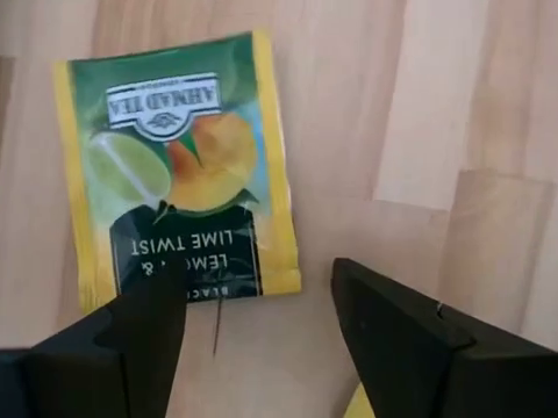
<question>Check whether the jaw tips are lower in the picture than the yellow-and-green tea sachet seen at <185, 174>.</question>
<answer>yes</answer>
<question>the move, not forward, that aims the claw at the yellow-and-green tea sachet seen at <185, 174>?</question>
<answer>left 2 centimeters, up 3 centimeters</answer>
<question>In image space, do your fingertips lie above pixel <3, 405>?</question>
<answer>yes</answer>
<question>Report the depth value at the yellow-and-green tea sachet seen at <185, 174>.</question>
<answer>~11 centimeters</answer>
